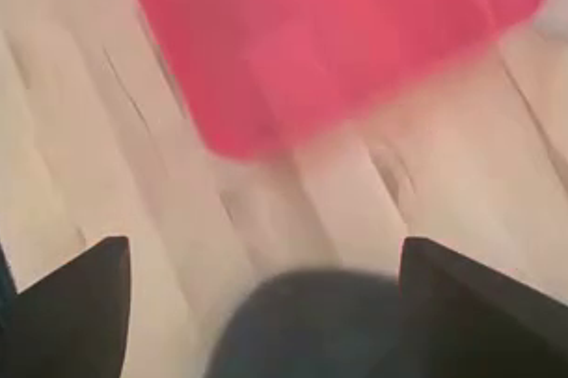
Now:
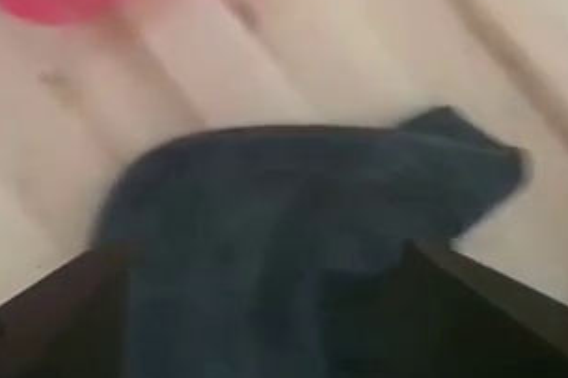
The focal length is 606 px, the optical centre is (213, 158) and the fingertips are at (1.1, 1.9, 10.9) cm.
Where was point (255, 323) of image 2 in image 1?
out of view
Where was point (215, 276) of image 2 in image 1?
out of view
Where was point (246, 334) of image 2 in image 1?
out of view
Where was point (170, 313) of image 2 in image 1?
out of view
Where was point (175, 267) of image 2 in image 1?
[284, 371]
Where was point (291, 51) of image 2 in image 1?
[420, 218]
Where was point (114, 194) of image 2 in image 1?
[251, 298]
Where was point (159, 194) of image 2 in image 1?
[285, 306]
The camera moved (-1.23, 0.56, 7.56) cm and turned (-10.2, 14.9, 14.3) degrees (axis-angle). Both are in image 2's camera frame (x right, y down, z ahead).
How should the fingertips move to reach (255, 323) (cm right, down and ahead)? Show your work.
Match in image 1: out of view, so can't triangulate
Estimated depth ≈ 27.2 cm
Right of the camera = (x − centre x) × depth ÷ focal length = (255 − 213) × 27.2 ÷ 606 = 1.9 cm
Down from the camera = (y − centre y) × depth ÷ focal length = (323 − 158) × 27.2 ÷ 606 = 7.4 cm
Offset = (right, down, depth) − fingertips = (1.9, 7.4, 27.2) − (1.1, 1.9, 10.9) = (0.8, 5.5, 16.3) cm
Would the fingertips close on that exact spot? no
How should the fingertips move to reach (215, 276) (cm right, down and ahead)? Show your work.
Match in image 1: out of view, so can't triangulate
Estimated depth ≈ 27.3 cm
Right of the camera = (x − centre x) × depth ÷ focal length = (215 − 213) × 27.3 ÷ 606 = 0.1 cm
Down from the camera = (y − centre y) × depth ÷ focal length = (276 − 158) × 27.3 ÷ 606 = 5.3 cm
Offset = (right, down, depth) − fingertips = (0.1, 5.3, 27.3) − (1.1, 1.9, 10.9) = (-1.0, 3.4, 16.4) cm
Would the fingertips close on that exact spot? no
